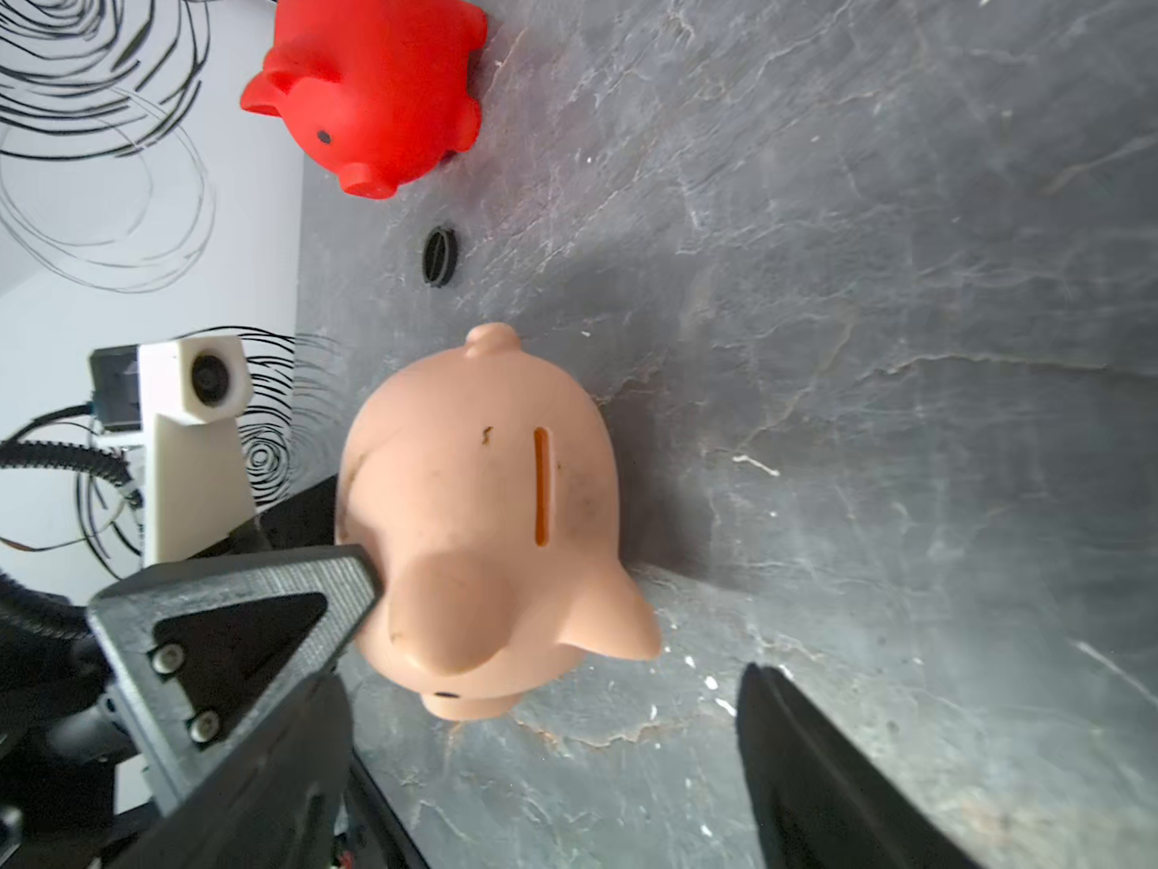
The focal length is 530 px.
Q: Do you know how wide the pale pink piggy bank is?
A: Around 7.8 cm, I'd say.
Q: Tell me the distance from the viewpoint to the pale pink piggy bank.
A: It's roughly 14.6 cm from the lens.
